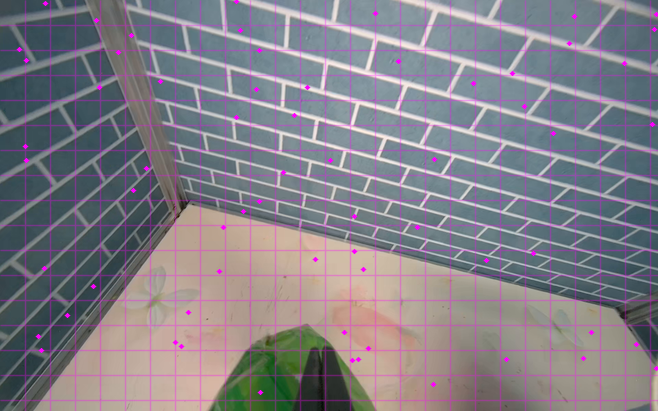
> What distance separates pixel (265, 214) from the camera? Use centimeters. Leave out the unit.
57.3
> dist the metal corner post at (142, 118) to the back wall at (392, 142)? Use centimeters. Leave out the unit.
44.7
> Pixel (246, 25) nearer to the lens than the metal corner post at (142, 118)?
yep
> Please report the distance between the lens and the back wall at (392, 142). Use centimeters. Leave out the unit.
39.8
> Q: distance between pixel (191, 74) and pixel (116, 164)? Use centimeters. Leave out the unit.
20.0
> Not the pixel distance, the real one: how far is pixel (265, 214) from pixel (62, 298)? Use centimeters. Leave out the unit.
36.4
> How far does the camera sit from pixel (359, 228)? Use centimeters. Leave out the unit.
54.9
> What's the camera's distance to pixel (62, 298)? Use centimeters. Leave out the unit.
36.2
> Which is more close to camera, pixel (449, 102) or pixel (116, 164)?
pixel (449, 102)
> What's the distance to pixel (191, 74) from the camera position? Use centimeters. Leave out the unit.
37.9
